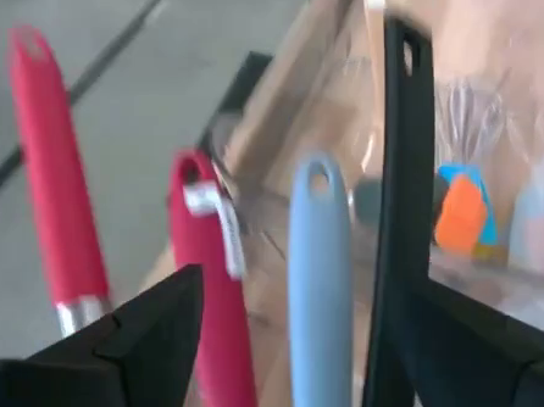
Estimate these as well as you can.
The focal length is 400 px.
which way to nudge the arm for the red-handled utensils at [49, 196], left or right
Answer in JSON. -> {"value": "left"}
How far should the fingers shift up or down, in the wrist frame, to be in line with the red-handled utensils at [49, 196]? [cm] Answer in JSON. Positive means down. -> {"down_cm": -0.7}
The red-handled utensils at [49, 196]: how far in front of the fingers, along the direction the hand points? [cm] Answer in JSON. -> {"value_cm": 5.3}
